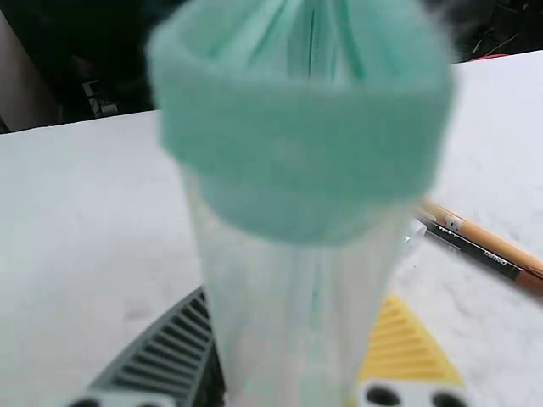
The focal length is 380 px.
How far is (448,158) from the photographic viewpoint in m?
0.355

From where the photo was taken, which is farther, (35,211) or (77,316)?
(35,211)

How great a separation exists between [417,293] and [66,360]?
0.223m

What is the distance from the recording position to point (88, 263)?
28.9cm

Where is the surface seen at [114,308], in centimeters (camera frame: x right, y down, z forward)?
(-10.5, 6.9, 25.9)

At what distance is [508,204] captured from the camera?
307mm

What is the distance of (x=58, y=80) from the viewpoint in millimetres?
1249

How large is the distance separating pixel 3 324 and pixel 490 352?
306 mm

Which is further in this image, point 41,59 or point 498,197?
point 41,59

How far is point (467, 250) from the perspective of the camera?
0.276m

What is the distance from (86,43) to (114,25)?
10.3 cm

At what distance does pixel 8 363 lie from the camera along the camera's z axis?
23.4cm

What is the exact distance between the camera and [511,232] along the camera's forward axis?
0.939 ft

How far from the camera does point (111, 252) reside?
0.970ft

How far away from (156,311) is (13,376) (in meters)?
0.088

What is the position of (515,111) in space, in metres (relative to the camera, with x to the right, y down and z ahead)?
(0.257, -0.100, 0.404)

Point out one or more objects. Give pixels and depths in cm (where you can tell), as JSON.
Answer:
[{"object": "pencils", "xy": [484, 246], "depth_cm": 27.2}, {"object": "pouch", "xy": [297, 161]}]

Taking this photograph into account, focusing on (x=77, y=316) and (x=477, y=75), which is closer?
(x=77, y=316)
